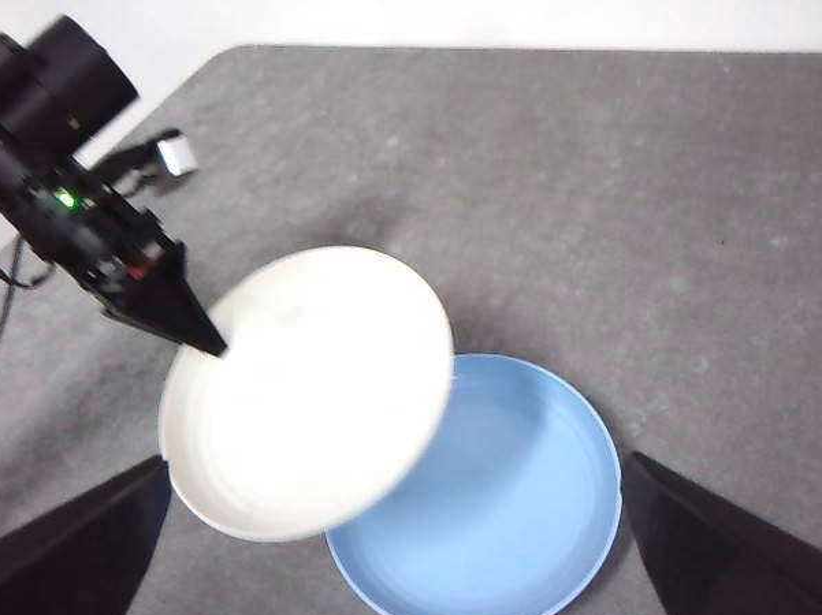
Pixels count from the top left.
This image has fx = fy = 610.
<question>I want to know the distance between the gripper fingertips and the blue plate @ [495, 532].
(A) 63.8 centimetres
(B) 270.9 centimetres
(C) 31.0 centimetres
(D) 131.5 centimetres</question>
<answer>C</answer>
<question>How far forward of the tool tip is the white plate @ [292, 431], along the tool axis?
(A) 44.5 centimetres
(B) 24.0 centimetres
(C) 13.0 centimetres
(D) 7.0 centimetres</question>
<answer>B</answer>
<question>Can you see if the white plate @ [292, 431] is left of the fingertips?
(A) No
(B) Yes</question>
<answer>B</answer>
